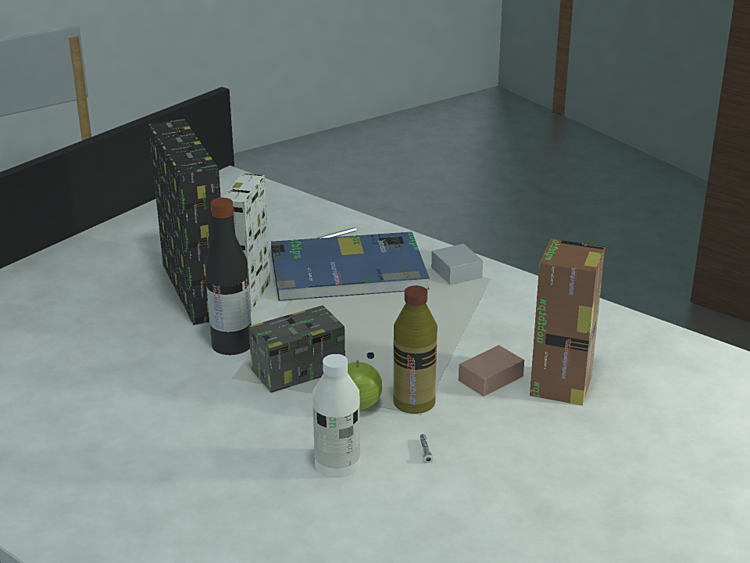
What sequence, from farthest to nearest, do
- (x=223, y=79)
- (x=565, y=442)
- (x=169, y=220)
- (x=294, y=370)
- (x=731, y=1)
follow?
(x=223, y=79)
(x=731, y=1)
(x=169, y=220)
(x=294, y=370)
(x=565, y=442)

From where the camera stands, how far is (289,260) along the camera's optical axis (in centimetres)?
194.5

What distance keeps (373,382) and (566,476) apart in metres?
0.281

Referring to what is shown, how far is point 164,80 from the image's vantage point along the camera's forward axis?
4.313m

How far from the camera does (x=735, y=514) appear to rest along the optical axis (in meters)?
1.436

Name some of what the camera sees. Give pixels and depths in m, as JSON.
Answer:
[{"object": "bottle", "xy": [336, 420], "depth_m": 1.455}]

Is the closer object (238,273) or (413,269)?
(238,273)

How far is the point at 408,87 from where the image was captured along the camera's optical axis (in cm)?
496.4

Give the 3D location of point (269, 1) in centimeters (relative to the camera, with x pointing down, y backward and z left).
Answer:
(-103.1, -442.5, 38.7)

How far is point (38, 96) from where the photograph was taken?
3.256 m

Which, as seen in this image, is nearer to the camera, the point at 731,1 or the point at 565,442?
the point at 565,442

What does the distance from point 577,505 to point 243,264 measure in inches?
22.52

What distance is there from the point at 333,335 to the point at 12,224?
63.3 cm

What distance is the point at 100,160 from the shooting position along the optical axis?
2.068 meters

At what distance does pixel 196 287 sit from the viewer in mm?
1786

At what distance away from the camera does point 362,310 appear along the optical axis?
185.0cm

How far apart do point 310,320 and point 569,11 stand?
335.8 centimetres

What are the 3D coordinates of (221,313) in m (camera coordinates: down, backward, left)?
(0.046, -1.710, 0.218)
